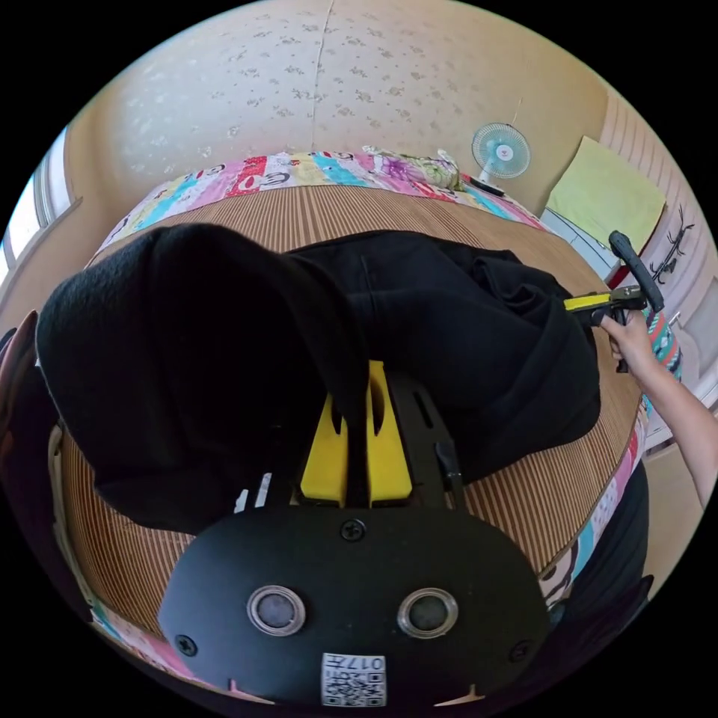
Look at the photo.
So which is further, point (242, 209) or point (455, 221)?
Answer: point (455, 221)
So which is further, point (443, 212) or point (473, 487)?
Answer: point (443, 212)
I'd like the distance from the camera to point (478, 506). Measure in cm.
Answer: 14.0 cm
How much distance separates the camera from point (520, 515), in cm?
Answer: 13.5 cm
How far away does point (518, 484) sit from the point where this was shot, in cm?
Answer: 15.0 cm
Find the real distance, not the image one, between point (443, 212) and point (520, 515). Measure in cm.
Answer: 66.9 cm
Distance between point (455, 221) and point (473, 487) please
Measure in cm.
Answer: 59.5 cm
